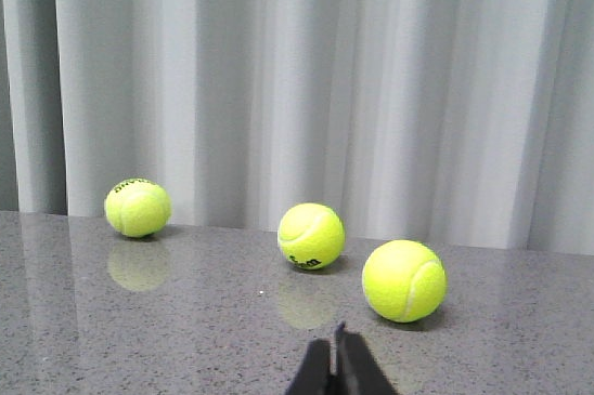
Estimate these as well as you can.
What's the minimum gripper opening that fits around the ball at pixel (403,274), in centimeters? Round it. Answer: Roughly 7 centimetres
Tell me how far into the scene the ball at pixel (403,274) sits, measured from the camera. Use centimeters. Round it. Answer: Roughly 40 centimetres
